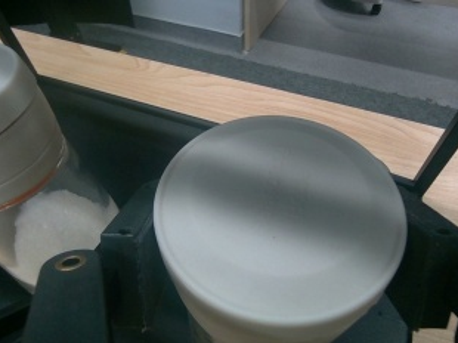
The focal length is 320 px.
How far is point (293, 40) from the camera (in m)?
1.676
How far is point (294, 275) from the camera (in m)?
0.064
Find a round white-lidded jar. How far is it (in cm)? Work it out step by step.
Location: (281, 219)
Edge pixels: (157, 235), (405, 235)
Apparent size = 405 − 157 = 248 px
True size ≈ 5.4 cm
Depth = focal length × true size / apparent size = 320 × 5.4 / 248 = 7.0 cm
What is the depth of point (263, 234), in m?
0.069
